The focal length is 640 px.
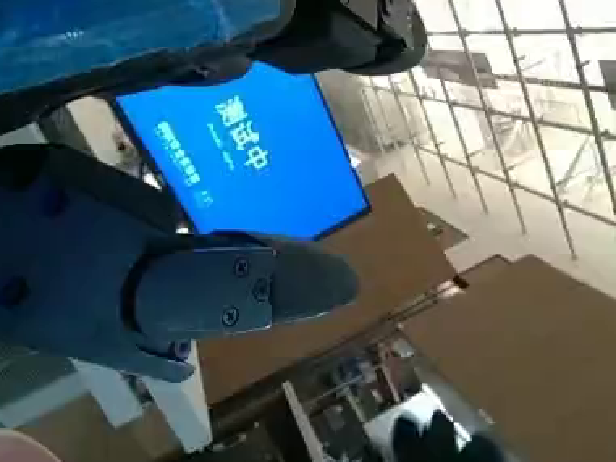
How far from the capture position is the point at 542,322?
2.977m

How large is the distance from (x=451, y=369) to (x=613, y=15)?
77.20 inches

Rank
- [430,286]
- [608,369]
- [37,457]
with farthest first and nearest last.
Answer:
1. [430,286]
2. [608,369]
3. [37,457]

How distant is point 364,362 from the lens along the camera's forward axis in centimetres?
343.2

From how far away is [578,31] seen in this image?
135.58 inches

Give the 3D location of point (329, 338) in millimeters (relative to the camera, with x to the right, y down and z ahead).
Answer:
(109, 564, 3375)

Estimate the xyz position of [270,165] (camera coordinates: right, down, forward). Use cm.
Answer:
(-7.4, -13.1, 125.7)

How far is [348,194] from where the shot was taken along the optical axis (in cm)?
133.0

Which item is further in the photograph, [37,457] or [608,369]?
[608,369]

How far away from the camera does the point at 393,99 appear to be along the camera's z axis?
221.30 inches

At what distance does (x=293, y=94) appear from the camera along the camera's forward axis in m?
1.251

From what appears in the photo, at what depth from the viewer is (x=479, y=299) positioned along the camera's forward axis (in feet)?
10.796

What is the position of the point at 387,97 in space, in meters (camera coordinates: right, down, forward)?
(0.698, -1.184, 5.594)

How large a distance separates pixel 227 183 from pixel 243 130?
10.8cm

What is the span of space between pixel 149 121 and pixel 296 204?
335mm

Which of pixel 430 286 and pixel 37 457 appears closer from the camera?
pixel 37 457

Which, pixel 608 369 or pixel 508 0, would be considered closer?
pixel 608 369

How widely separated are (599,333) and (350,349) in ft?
4.092

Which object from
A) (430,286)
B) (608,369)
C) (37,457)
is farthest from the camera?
(430,286)

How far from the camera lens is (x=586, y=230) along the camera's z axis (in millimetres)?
3981

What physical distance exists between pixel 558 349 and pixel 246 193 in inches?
80.08

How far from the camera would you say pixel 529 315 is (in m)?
3.058

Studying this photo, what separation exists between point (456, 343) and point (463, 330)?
0.333ft
